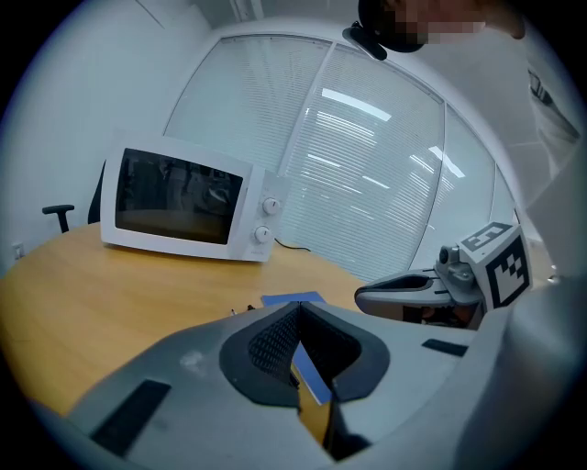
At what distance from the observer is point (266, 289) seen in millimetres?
295

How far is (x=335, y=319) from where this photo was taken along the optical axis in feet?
0.244

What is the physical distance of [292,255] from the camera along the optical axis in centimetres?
56.4

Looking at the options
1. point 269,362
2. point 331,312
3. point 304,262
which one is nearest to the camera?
point 269,362

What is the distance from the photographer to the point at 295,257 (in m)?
0.560

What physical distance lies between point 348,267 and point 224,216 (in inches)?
31.94

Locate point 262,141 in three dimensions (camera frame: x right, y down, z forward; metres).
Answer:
(-0.202, -0.569, 0.744)

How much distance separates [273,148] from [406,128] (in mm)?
941

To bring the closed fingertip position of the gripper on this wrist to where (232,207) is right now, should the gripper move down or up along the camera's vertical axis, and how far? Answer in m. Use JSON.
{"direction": "up", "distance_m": 0.113}

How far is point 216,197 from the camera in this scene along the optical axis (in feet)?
0.877

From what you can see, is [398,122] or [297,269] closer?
[297,269]

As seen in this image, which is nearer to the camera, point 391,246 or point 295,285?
point 295,285

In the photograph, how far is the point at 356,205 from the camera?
0.794 m

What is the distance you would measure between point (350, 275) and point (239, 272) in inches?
17.55

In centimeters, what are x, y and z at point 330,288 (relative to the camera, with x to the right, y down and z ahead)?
(10.3, 16.1, 38.8)

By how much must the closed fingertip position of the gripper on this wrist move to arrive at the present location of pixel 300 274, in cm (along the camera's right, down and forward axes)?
(0.6, 7.2, 30.9)

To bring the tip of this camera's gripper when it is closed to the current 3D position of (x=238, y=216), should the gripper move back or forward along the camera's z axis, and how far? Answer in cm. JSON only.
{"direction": "forward", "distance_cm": 19.1}

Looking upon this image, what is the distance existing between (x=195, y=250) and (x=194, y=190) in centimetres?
13.4

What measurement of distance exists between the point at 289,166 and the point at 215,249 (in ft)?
2.173

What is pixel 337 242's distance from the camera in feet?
2.755

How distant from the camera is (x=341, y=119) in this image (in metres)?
0.697

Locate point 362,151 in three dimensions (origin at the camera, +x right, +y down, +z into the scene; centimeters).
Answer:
(41.2, -51.0, 73.2)

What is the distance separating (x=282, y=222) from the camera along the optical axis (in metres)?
0.835

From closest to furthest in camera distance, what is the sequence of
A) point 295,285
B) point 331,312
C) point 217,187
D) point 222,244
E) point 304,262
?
point 331,312 → point 217,187 → point 222,244 → point 295,285 → point 304,262

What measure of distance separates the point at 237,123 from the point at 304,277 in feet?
3.280

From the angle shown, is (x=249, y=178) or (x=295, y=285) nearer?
(x=249, y=178)

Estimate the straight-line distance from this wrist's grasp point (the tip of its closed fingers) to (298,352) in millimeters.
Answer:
132
